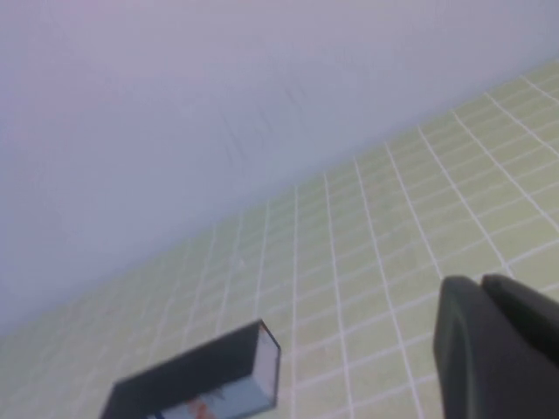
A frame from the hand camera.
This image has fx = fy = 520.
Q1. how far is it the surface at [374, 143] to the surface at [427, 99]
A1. 9.2 cm

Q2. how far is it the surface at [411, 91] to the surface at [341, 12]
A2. 14.1 cm

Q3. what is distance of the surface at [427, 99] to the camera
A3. 71.8 cm

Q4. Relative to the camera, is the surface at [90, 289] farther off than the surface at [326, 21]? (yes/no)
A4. yes

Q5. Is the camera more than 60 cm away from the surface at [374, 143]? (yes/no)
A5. yes

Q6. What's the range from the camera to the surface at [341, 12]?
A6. 67.7 cm

